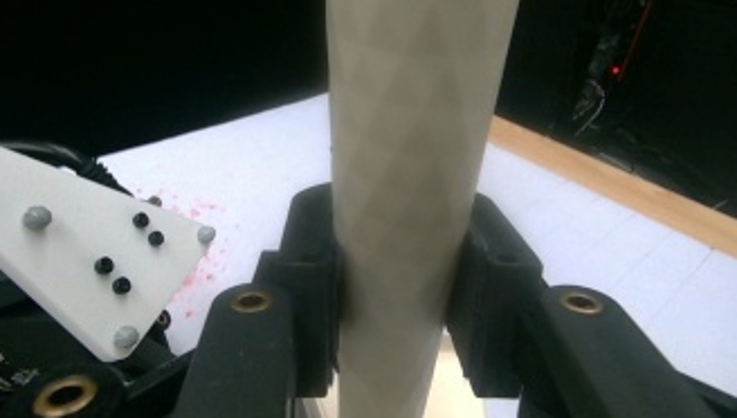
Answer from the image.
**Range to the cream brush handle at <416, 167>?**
2.8 inches.

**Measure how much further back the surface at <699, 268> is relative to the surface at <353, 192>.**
11.1 inches.

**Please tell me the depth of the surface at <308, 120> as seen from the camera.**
20.1 inches.

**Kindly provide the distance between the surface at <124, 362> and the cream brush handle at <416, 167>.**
6.7 inches.

